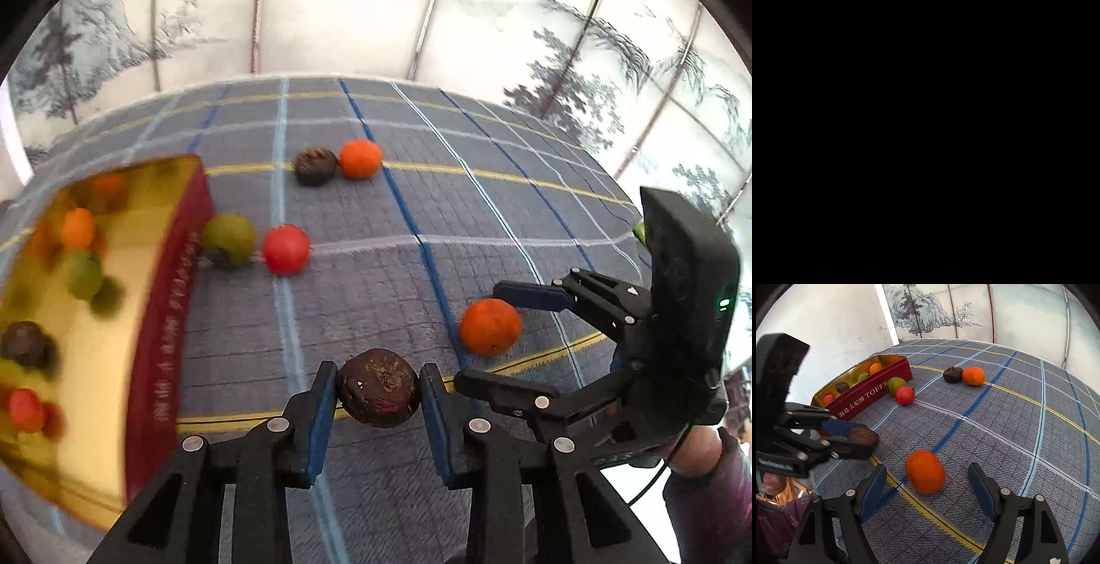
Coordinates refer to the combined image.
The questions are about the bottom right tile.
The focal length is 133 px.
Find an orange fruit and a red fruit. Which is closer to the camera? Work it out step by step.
Orange fruit: pixel (925, 471), depth ≈ 9.3 cm
Red fruit: pixel (905, 395), depth ≈ 19.3 cm
Compare the depths: 9.3 < 19.3
Closer to the camera: orange fruit
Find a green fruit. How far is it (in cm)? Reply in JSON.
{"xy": [896, 383], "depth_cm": 21.4}
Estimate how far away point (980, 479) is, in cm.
8.3
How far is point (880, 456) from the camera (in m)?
0.151
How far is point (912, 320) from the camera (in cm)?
115.6
